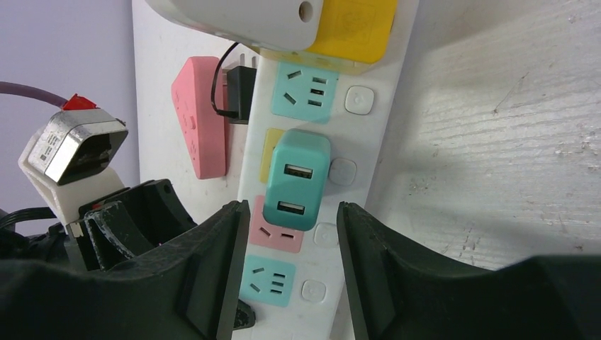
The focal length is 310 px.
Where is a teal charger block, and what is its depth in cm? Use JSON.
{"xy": [299, 169], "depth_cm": 14.6}
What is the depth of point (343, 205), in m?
0.137
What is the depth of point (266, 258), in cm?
18.7
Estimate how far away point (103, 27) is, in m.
0.672
